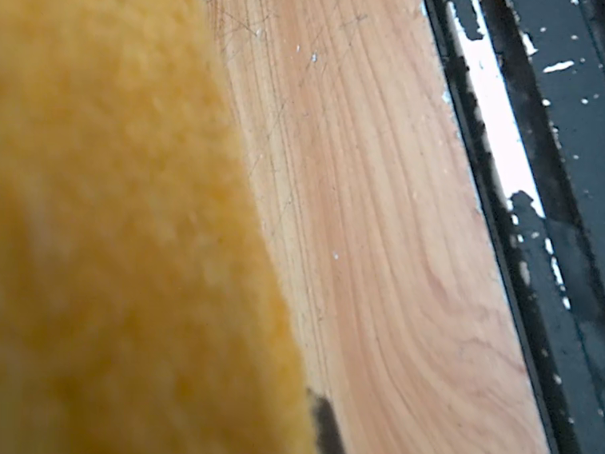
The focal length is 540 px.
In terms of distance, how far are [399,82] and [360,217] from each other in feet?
0.14

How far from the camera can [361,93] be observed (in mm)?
168

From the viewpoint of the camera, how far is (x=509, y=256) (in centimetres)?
16.2

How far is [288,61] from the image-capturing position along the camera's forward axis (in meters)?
0.17

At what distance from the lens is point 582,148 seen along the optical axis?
163 mm

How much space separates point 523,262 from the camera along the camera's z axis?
0.16 meters

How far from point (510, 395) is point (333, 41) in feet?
0.35

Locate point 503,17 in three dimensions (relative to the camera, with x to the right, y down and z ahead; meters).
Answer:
(0.064, -0.063, 0.170)

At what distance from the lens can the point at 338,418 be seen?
15.8 cm

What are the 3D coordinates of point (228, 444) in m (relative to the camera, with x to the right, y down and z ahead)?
(-0.011, 0.028, 0.084)

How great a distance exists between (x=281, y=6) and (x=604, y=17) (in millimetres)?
101

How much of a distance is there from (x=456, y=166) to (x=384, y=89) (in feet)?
0.10

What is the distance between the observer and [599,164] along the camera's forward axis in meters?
0.16

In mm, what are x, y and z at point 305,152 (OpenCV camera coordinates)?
(1, -23, 168)

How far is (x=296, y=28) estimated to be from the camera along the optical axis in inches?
6.80

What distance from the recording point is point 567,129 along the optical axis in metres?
0.16
